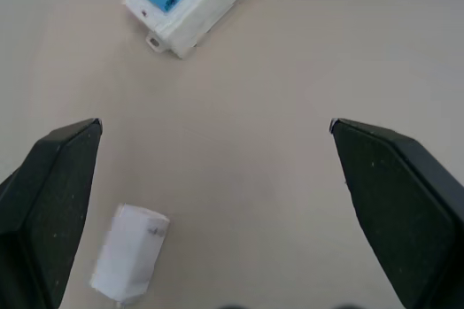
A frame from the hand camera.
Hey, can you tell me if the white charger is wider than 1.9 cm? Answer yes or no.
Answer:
Yes.
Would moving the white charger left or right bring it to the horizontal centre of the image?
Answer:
Right.
